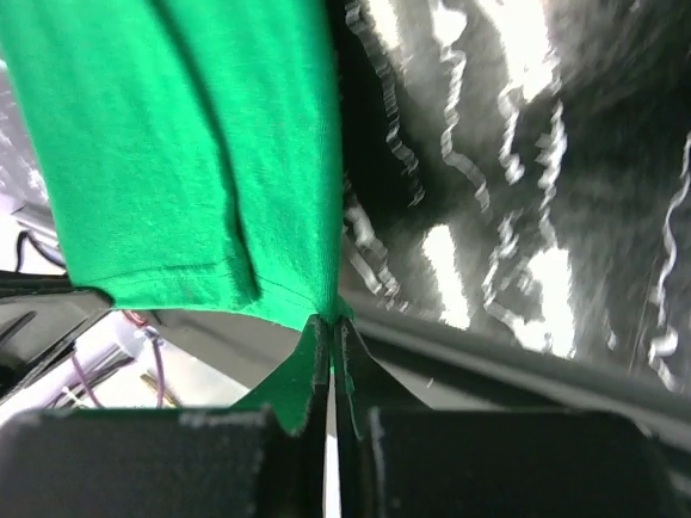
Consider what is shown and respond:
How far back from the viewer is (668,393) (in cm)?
13.2

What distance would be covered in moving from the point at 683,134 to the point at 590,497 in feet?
0.287

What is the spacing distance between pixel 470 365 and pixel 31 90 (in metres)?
0.236

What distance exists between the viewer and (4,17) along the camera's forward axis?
0.682ft

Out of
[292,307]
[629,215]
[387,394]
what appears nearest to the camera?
[387,394]

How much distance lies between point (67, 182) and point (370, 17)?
0.595 ft

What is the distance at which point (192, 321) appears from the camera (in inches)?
15.67

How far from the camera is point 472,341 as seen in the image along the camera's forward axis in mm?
176

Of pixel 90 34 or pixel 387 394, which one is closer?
pixel 387 394

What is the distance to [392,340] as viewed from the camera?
0.718 ft

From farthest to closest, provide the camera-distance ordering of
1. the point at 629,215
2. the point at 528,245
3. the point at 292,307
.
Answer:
the point at 292,307 → the point at 528,245 → the point at 629,215

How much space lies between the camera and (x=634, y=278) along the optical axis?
0.382 feet

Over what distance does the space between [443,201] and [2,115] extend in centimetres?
41.5

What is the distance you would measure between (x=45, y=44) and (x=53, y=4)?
0.021 m

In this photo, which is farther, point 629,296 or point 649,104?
point 629,296

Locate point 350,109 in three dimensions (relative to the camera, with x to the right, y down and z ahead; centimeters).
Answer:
(0.1, -4.5, 14.1)

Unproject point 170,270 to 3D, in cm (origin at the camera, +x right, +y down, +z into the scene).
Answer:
(-8.2, 0.5, 21.8)

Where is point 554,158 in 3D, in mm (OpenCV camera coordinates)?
(49, -24, 110)

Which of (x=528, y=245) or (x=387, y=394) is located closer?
(x=387, y=394)

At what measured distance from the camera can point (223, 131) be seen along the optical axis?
0.168 metres

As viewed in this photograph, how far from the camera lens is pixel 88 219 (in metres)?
0.228

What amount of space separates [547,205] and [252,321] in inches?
8.91

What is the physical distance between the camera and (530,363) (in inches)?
6.44
